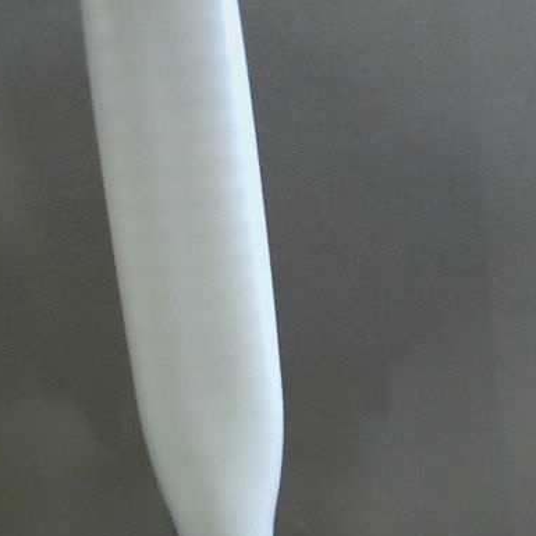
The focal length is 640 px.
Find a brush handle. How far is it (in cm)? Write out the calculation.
Position in the image: (162, 27)
Opposite edges: (121, 297), (271, 279)
Size in pixels = √((271 − 121)² + (297 − 279)²) = 151 px
Actual size ≈ 4.1 cm
Distance from the camera = focal length × actual size / size in pixels = 640 × 4.1 / 151 = 17.4 cm
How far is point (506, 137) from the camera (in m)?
0.224
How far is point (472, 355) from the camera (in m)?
0.232
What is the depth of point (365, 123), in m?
0.222
